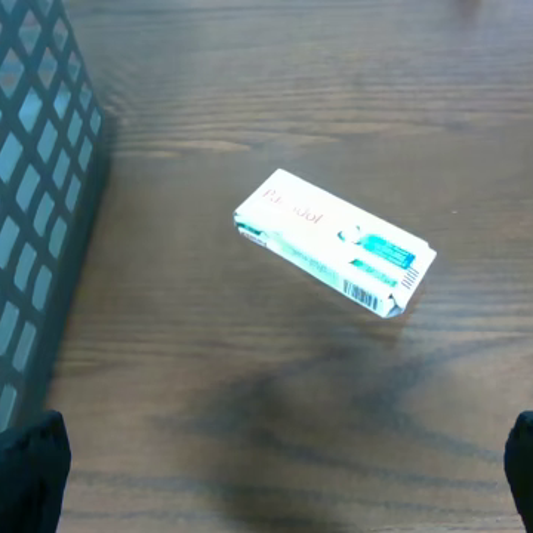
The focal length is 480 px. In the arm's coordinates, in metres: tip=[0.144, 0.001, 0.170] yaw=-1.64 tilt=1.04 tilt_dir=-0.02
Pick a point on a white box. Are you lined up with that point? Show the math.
White box: pixel (335, 245)
Going straight down, the gripper lands at: (314, 526)
Error right in the image ≈ 0.018 m
Error up in the image ≈ 0.158 m
Image right, in the arm's axes = (cos(yaw), sin(yaw)) = (cos(-1.64), sin(-1.64)) = (-0.069, -0.998)
Image up, in the arm's axes = (-sin(yaw), cos(yaw)) = (0.998, -0.069)
Move = error right · image right + error up · image up = 0.018 · (-0.069, -0.998) + 0.158 · (0.998, -0.069) = (0.156, -0.029) m
Target = tip + move = (0.144, 0.001) + (0.156, -0.029) = (0.300, -0.028) m
Length of the move = √(0.156² + (-0.029)²) = 0.159 m
Lined up (within 0.02 m)? 0.159 ≥ 0.02, so no
